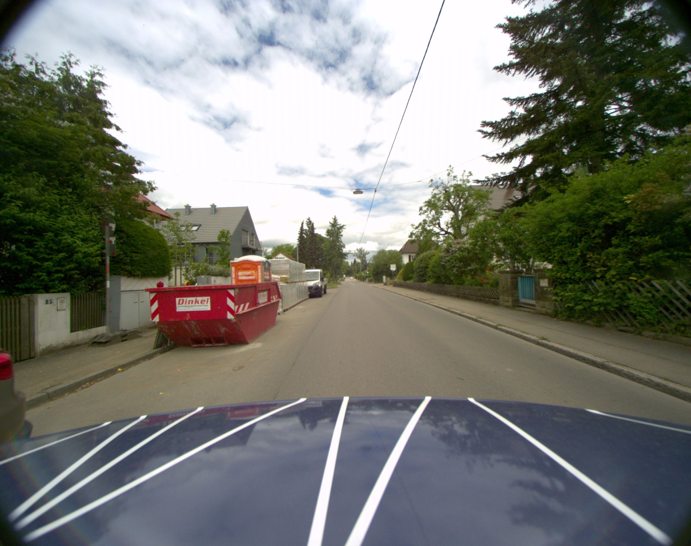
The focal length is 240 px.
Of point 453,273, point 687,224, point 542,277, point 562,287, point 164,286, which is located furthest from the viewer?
point 453,273

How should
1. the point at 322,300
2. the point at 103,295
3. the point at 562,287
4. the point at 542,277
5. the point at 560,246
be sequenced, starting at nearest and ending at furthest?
the point at 103,295 → the point at 560,246 → the point at 562,287 → the point at 542,277 → the point at 322,300

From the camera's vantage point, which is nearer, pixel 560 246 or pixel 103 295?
pixel 103 295

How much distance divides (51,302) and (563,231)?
11.5 meters

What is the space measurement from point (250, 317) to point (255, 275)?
3032mm

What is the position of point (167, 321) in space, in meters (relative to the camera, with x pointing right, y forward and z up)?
(-3.56, 4.82, -0.92)

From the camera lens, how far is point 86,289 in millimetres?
5557

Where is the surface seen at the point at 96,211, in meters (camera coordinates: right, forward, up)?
(-6.27, 6.07, 1.60)

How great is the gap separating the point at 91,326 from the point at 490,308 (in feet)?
40.9

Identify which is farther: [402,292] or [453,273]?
[402,292]

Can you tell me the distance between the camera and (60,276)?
16.0ft

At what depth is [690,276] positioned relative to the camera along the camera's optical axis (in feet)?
16.4

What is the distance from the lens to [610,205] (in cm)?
522

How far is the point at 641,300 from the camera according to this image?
4901 mm

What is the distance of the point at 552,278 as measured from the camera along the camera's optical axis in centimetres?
675

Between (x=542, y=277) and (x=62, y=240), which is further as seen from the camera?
(x=542, y=277)

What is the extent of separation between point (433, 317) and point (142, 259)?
954cm

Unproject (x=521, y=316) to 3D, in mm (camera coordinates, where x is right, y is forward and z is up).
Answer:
(5843, 8130, -1354)

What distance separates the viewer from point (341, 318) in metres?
9.19

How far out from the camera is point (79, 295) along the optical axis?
5.44 m

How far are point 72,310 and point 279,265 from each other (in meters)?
7.29

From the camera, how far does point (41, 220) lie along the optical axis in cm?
460

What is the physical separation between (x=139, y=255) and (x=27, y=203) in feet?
8.35
